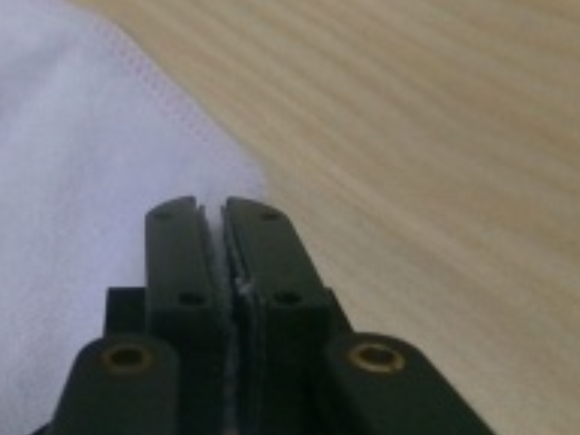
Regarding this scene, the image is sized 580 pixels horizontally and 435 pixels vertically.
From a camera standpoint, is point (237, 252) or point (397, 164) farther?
point (397, 164)

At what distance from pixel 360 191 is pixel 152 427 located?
0.277 ft

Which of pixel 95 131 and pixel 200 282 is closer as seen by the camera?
pixel 200 282

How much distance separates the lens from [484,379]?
0.393ft

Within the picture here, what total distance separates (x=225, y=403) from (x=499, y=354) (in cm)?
5.6

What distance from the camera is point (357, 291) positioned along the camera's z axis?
0.417 ft

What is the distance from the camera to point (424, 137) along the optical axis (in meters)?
0.140

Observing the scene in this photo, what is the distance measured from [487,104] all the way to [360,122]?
0.025 metres

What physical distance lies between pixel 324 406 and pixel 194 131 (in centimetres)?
7.7

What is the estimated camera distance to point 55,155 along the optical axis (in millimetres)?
135

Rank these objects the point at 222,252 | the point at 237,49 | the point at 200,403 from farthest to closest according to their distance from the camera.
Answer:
1. the point at 237,49
2. the point at 222,252
3. the point at 200,403

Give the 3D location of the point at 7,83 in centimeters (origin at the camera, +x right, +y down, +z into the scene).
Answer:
(-6.7, -3.2, 14.7)

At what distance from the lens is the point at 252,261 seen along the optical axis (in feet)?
0.286

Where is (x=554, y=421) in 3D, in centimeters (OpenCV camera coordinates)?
(4.1, 3.3, 11.7)

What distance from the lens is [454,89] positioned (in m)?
0.144

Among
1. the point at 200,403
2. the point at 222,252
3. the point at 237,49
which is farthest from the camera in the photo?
the point at 237,49

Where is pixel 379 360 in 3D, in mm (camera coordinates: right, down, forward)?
(9, 16, 75)

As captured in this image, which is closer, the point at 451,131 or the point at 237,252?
the point at 237,252

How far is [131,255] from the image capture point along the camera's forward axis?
4.66 inches

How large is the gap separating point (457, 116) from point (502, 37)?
22 millimetres

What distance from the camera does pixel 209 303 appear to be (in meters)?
0.078

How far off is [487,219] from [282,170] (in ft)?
0.129

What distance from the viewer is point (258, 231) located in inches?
3.74
